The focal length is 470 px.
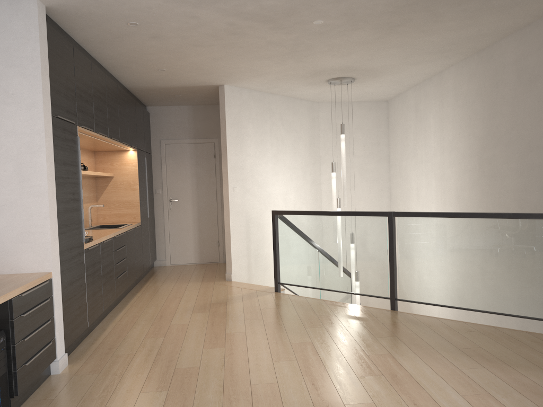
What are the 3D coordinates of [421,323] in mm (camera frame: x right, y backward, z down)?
(1369, -4297, 1097)

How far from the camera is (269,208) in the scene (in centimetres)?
712

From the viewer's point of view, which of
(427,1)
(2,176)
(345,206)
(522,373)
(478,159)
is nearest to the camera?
(522,373)

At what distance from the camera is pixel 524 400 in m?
2.76

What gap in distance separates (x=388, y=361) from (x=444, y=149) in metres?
3.55

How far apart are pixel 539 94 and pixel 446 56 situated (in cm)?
139

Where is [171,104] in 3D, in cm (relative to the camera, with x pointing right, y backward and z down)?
(-165, -774, -164)

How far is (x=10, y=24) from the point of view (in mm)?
3313

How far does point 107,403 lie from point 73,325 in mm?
1093

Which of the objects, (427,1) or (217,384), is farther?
(427,1)

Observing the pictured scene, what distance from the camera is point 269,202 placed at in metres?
7.11

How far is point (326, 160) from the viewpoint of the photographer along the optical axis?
322 inches

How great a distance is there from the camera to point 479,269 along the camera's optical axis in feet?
13.8

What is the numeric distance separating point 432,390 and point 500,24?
3292 mm

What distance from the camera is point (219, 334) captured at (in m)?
4.19

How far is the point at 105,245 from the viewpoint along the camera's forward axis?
4.83 meters

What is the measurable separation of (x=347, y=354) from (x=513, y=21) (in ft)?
10.7

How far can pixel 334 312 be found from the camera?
188 inches

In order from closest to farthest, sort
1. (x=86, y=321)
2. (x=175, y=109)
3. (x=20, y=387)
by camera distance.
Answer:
(x=20, y=387)
(x=86, y=321)
(x=175, y=109)

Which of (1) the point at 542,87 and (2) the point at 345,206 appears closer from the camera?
(1) the point at 542,87

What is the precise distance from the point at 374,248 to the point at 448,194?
179cm

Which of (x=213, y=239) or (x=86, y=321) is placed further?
(x=213, y=239)

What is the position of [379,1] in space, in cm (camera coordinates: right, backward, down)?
(83, -363, -156)
